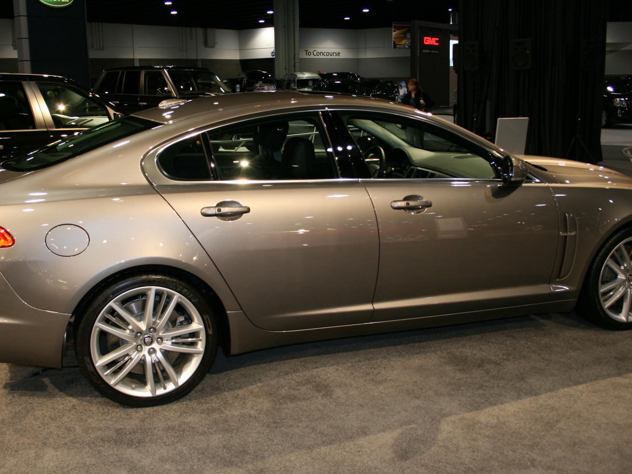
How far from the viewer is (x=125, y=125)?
11.6ft

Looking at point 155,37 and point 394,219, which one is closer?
point 394,219

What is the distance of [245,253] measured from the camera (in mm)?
3174

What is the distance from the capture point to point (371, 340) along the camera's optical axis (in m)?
4.10

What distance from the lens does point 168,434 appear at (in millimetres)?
2959

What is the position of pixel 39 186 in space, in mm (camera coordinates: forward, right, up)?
(2997, -1316, 239)

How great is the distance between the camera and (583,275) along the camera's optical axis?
13.1 feet

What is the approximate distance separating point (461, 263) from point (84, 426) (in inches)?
85.5

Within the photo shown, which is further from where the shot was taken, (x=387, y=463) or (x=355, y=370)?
(x=355, y=370)

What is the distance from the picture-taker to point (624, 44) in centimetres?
3745

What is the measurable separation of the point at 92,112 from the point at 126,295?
14.6 ft

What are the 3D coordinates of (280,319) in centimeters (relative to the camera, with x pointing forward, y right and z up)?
(335, -19, -43)

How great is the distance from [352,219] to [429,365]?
1.02 meters

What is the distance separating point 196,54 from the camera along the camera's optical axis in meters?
42.4

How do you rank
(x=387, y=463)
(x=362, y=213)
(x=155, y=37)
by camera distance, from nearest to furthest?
(x=387, y=463)
(x=362, y=213)
(x=155, y=37)

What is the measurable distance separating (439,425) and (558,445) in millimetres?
522

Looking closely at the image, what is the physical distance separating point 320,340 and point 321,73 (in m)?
26.7

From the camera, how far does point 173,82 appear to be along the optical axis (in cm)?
1271

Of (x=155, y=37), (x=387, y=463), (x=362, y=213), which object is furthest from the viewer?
(x=155, y=37)

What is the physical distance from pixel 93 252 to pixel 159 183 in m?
0.47

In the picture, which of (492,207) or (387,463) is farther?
(492,207)

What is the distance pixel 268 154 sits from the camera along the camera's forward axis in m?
3.45

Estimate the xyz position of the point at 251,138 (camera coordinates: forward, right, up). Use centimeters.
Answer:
(347, -35, 54)
